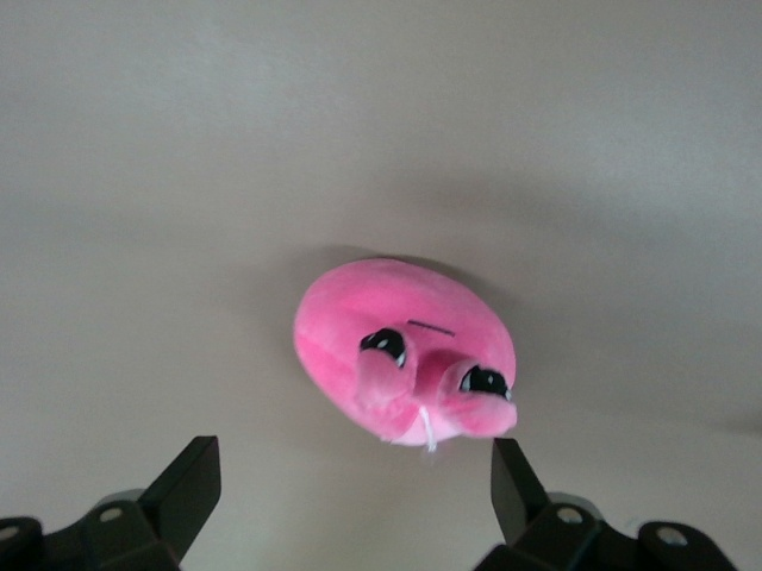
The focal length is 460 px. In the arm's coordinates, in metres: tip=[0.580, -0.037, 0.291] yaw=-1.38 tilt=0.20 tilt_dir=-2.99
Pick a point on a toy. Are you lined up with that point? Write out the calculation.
Toy: at (404, 350)
Going straight down, the gripper lands at: (372, 304)
Error right in the picture: about 0.021 m
Error up in the picture: about -0.015 m
Picture right, in the arm's axes = (cos(yaw), sin(yaw)) = (cos(-1.38), sin(-1.38)) = (0.190, -0.982)
Picture up, in the arm's axes = (-sin(yaw), cos(yaw)) = (0.982, 0.190)
Move = error right * picture right + error up * picture up = 0.021 * (0.190, -0.982) + (-0.015) * (0.982, 0.190) = (-0.011, -0.023) m
Goal = tip + move = (0.580, -0.037) + (-0.011, -0.023) = (0.569, -0.060) m
Length of the move = sqrt((-0.011)^2 + (-0.023)^2) = 0.025 m
Lined up (within 0.02 m)? 0.025 >= 0.02, so no
